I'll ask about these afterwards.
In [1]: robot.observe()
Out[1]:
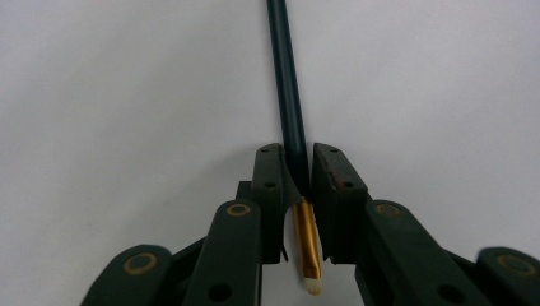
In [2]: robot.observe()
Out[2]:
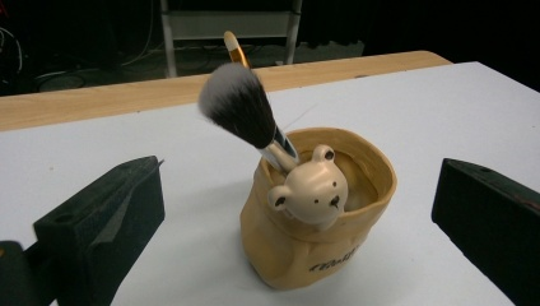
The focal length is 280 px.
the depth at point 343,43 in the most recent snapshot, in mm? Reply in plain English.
It's 2396 millimetres away.
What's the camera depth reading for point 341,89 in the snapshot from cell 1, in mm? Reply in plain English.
Estimated at 104 millimetres.
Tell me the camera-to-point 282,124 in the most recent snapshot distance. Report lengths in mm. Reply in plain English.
Maybe 302 millimetres.
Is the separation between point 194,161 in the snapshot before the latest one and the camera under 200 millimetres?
yes
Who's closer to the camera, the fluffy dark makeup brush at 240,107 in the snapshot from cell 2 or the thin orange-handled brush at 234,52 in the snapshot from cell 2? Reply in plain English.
The fluffy dark makeup brush is nearer the lens.
